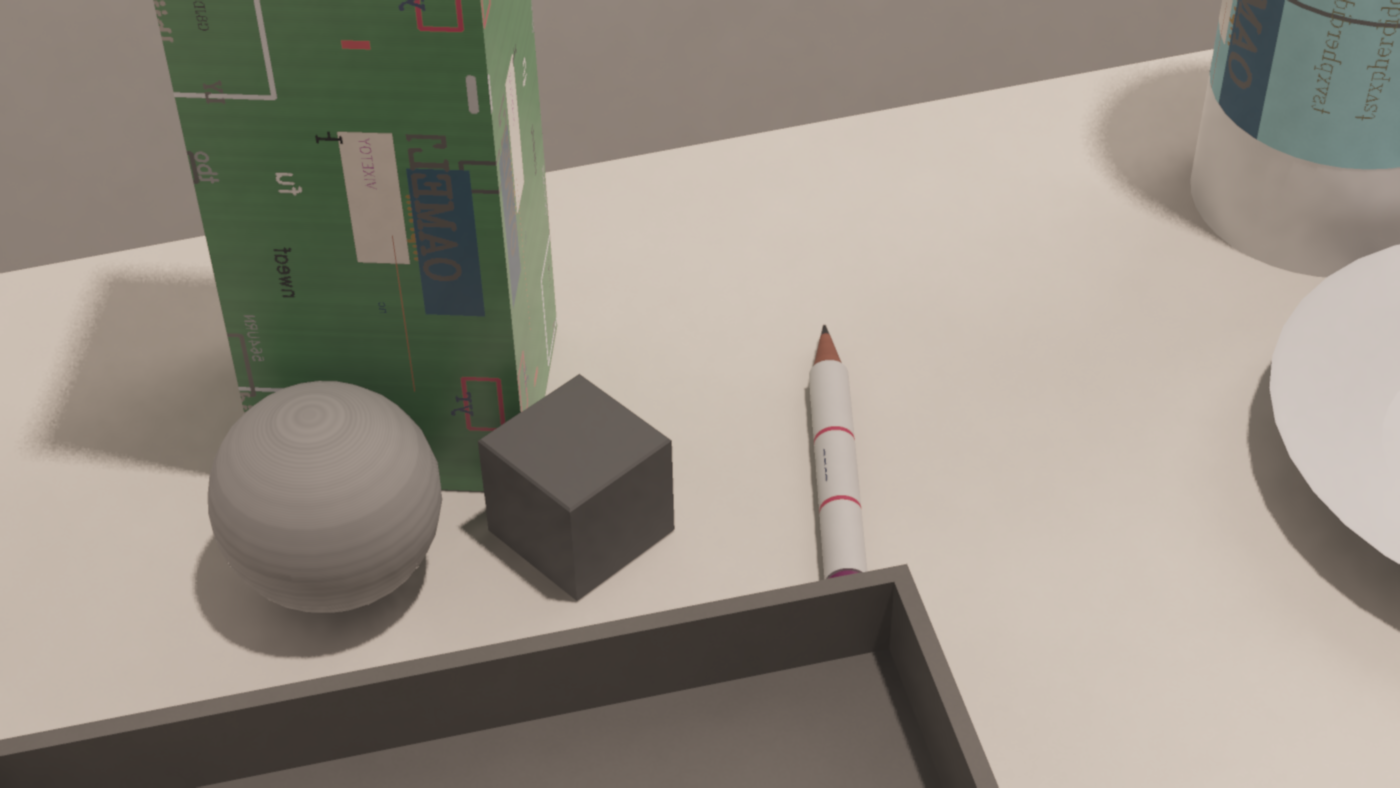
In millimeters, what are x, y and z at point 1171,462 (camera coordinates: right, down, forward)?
(125, 18, 591)

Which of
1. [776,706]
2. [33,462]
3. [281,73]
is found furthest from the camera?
[33,462]

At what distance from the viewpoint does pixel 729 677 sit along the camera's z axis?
536 millimetres

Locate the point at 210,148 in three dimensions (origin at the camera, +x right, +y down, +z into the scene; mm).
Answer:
(-112, -56, 511)

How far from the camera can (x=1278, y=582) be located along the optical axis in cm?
56.1

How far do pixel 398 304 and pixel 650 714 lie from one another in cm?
11.6

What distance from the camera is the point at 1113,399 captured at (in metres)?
0.609

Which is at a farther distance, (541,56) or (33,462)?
(541,56)

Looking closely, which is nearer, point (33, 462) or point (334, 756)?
point (334, 756)

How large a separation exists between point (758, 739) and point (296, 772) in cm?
10.8

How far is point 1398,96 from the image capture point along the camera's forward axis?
1.961ft

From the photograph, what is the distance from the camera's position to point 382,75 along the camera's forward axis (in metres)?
0.493

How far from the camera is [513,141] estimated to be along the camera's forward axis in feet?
1.750

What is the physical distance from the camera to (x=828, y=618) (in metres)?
0.530

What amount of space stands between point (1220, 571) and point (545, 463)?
17.3 cm

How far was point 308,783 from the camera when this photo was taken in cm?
51.7

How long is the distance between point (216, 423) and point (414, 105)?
147mm
